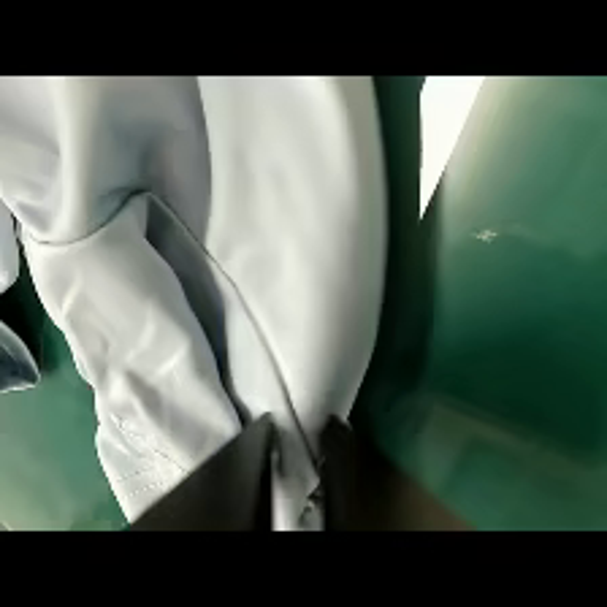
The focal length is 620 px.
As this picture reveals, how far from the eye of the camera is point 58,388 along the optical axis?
0.767 feet

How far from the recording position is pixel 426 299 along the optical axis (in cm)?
13.2

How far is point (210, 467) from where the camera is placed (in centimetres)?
12.9

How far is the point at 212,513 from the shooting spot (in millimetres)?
109

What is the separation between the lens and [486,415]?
0.441ft

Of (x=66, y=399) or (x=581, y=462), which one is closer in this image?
(x=581, y=462)

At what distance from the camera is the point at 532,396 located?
0.127m

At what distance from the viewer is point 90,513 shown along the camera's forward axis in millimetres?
258

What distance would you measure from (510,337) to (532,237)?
2.1 cm

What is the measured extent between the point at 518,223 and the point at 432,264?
19 mm

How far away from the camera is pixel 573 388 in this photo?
0.122 m

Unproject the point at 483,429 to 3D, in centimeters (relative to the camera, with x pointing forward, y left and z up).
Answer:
(13.6, -4.8, -2.0)

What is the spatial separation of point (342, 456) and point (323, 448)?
12 millimetres

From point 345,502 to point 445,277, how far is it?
0.050 meters

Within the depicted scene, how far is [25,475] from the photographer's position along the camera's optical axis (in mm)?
282

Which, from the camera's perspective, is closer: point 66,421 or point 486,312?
point 486,312

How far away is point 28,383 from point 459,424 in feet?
0.532

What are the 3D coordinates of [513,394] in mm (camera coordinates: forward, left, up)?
(129, -52, -12)

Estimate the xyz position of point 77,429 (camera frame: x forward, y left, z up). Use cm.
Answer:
(23.7, 7.1, -3.5)

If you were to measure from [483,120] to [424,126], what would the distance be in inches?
0.44
